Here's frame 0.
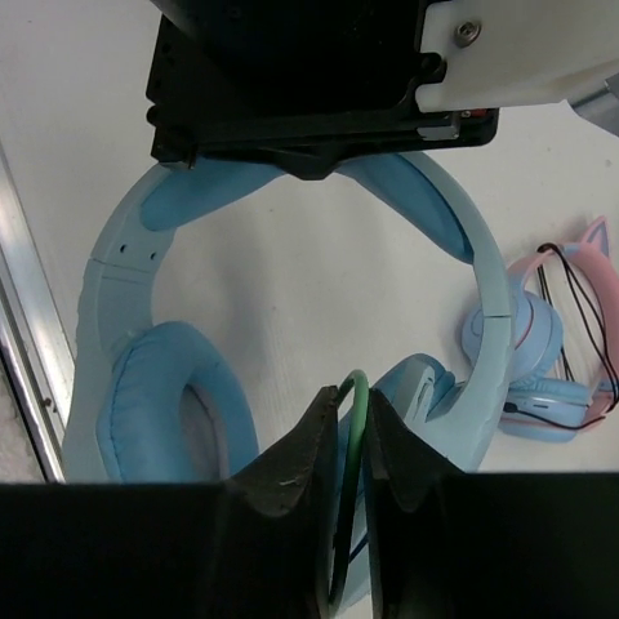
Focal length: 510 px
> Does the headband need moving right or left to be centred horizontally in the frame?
right
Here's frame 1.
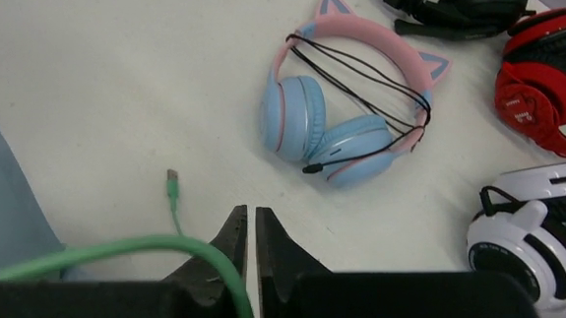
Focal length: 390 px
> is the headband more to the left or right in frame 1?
right
